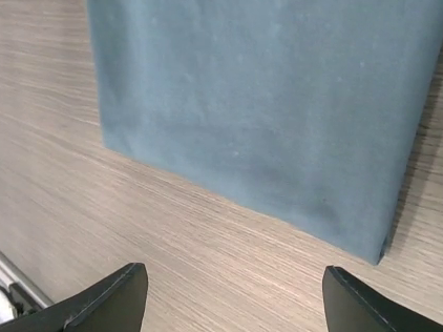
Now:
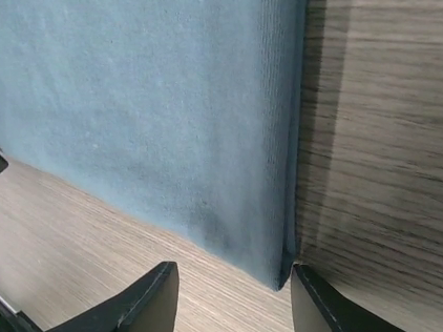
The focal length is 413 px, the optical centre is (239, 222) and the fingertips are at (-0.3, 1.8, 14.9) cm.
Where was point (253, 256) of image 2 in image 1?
[362, 238]
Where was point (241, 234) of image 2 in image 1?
[354, 223]
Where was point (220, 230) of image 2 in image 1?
[334, 221]
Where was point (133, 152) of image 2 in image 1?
[270, 160]
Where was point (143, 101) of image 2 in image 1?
[289, 124]
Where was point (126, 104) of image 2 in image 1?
[273, 125]
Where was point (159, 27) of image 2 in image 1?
[320, 78]
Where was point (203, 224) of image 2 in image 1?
[320, 215]
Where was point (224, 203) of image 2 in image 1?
[342, 200]
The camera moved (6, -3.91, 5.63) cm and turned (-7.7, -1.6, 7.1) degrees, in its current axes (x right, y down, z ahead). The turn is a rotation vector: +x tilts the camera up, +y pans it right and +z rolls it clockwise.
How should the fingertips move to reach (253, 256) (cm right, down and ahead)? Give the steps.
Match in image 1: (362, 238)
Lens distortion: small
Corrected for the turn = (362, 238) rotated by (7.7, 1.6, -7.1) degrees = (373, 166)
Parallax in x = 373 - 253 = 120 px
Pixels from centre = 373 - 239 = 134 px
Depth = (focal length * move right - pixels from centre * move ahead) / parallax = (413 * 6 - 134 * 5.63) / 120 = (2478 - 754.42) / 120 = 1723.58 / 120 = 14.4 cm
Right of the camera = (x - centre x) * depth / focal length = (253 - 239) * 14.4 / 413 = 0.5 cm
Down from the camera = (y - centre y) * depth / focal length = (256 - 222) * 14.4 / 413 = 1.2 cm
Offset = (right, down, depth) - fingertips = (0.5, 1.2, 14.4) - (-0.3, 1.8, 14.9) = (0.8, -0.6, -0.5) cm
Is that point where the fingertips would close? yes
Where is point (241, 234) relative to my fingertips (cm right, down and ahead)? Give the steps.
Match in image 1: (354, 223)
Lens distortion: small
Corrected for the turn = (354, 223) rotated by (7.7, 1.6, -7.1) degrees = (364, 152)
Parallax in x = 364 - 241 = 123 px
Pixels from centre = 364 - 239 = 125 px
Depth = (focal length * move right - pixels from centre * move ahead) / parallax = (413 * 6 - 125 * 5.63) / 123 = (2478 - 703.75) / 123 = 1774.25 / 123 = 14.4 cm
Right of the camera = (x - centre x) * depth / focal length = (241 - 239) * 14.4 / 413 = 0.1 cm
Down from the camera = (y - centre y) * depth / focal length = (234 - 222) * 14.4 / 413 = 0.4 cm
Offset = (right, down, depth) - fingertips = (0.1, 0.4, 14.4) - (-0.3, 1.8, 14.9) = (0.4, -1.4, -0.5) cm
Is that point where the fingertips would close? maybe
